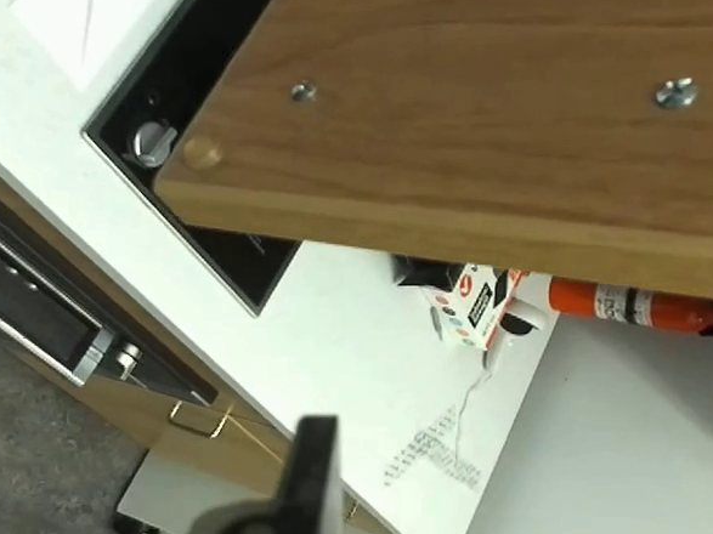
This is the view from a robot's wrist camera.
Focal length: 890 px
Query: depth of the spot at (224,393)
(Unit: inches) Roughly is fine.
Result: 43 inches.
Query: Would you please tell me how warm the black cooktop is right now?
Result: Can't tell from the photo.
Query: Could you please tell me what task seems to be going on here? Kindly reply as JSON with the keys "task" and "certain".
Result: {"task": "unclear; the camera is looking down past a wooden board at a kitchen counter, and nothing is visibly being grasped", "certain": false}
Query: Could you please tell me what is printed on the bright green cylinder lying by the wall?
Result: The cylinder by the wall is orange-red rather than bright green, and the print on its label is too blurry to read.
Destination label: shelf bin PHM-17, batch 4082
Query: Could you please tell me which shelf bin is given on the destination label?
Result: Shelf bin PHM-17
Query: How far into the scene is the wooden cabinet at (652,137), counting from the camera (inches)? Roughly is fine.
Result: 7 inches.
